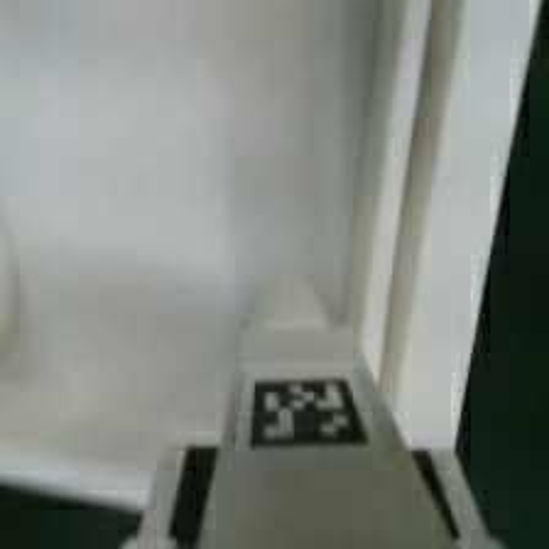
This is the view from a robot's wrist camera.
- Can you tell me which is farther away, pixel (155, 312) or pixel (442, 194)?
= pixel (155, 312)
- Can you tell me which is farther away, pixel (515, 33) or pixel (511, 268)?
= pixel (511, 268)
- Please tell me the depth of pixel (131, 138) as seen from the camera. Give it in centimetres.
= 13.1
- Let me check the distance from pixel (515, 33) to pixel (131, 138). Give it in centimetres.
= 11.8
- What is the depth value of pixel (158, 87)? Give it in centimetres.
= 12.9
- Estimate how far from the lens pixel (40, 25) is. Give it in centimetres.
= 12.4
